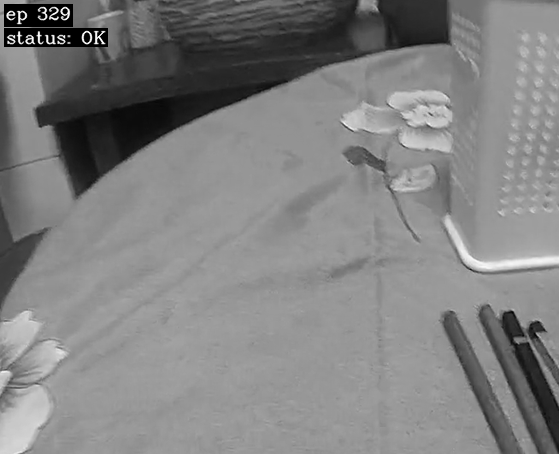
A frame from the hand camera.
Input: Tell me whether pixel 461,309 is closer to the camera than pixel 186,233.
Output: Yes.
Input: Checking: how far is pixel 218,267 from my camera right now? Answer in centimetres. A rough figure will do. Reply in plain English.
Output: Judging by eye, pixel 218,267 is 30 cm from the camera.
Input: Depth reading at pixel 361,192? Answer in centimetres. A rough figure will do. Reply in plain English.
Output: The estimated depth of pixel 361,192 from the camera is 36 cm.
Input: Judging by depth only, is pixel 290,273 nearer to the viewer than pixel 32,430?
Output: No.
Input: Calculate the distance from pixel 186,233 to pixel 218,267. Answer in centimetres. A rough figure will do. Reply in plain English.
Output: The estimated distance from pixel 218,267 to pixel 186,233 is 5 cm.
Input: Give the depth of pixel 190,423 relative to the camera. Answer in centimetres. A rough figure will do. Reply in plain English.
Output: The z-distance from the camera to pixel 190,423 is 21 cm.
